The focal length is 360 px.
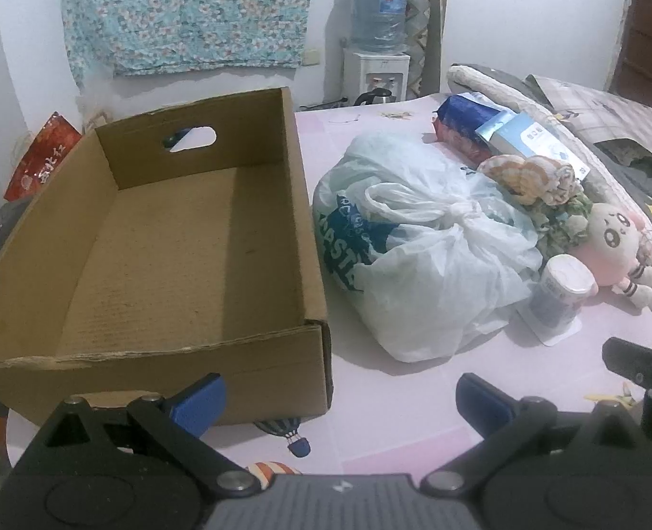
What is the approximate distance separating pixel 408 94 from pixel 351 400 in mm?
1801

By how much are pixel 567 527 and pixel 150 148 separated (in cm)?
54.3

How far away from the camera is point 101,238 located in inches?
15.77

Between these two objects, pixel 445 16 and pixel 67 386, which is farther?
pixel 445 16

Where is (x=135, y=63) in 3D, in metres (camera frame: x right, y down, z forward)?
(-0.936, -1.004, 1.373)

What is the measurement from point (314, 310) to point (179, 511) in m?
0.127

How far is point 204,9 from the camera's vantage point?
130.6 cm

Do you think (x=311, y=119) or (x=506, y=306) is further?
(x=311, y=119)

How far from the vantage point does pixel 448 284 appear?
245mm

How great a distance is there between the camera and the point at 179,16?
1293mm

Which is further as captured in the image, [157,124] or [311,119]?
[311,119]

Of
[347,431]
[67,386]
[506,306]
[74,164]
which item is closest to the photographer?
[67,386]

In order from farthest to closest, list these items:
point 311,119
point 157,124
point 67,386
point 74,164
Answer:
point 311,119 > point 157,124 > point 74,164 > point 67,386

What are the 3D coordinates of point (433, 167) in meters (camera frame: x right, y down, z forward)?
(0.090, -0.085, 0.289)

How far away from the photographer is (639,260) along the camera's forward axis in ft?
1.069

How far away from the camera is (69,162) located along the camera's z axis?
1.134ft

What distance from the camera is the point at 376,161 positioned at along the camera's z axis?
29.4 centimetres

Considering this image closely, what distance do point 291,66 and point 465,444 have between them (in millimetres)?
1838

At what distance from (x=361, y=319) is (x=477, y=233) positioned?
11.6cm

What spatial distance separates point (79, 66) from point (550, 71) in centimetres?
273.4

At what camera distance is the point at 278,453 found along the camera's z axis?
225 millimetres

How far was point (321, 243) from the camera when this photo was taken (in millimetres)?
318

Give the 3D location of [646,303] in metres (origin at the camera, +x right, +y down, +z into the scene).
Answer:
(0.361, 0.034, 0.282)
